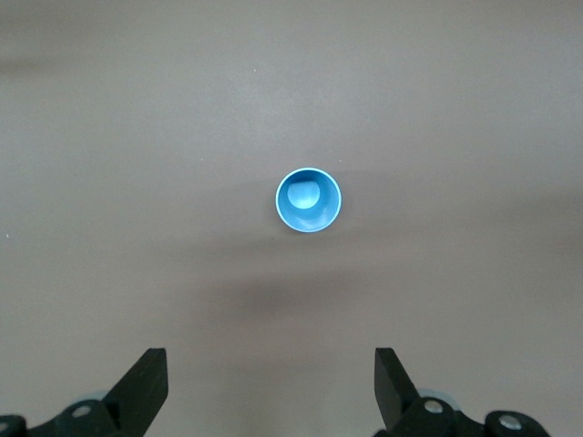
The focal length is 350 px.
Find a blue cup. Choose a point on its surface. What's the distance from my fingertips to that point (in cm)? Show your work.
Where the fingertips would meet: pixel (272, 355), depth ≈ 16.4 cm
Blue cup: pixel (308, 198), depth ≈ 51.5 cm
Forward = object depth − fingertip depth = 51.5 − 16.4 = 35.1 cm
Right of the fingertips ≈ 3.1 cm
Down from the fingertips ≈ -9.8 cm
Total distance = √(forward² + right² + down²) = √(35.1² + 3.1² + (-9.8)²) = 36.6 cm
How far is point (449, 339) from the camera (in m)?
0.574
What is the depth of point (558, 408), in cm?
60.6
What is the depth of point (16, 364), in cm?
55.2
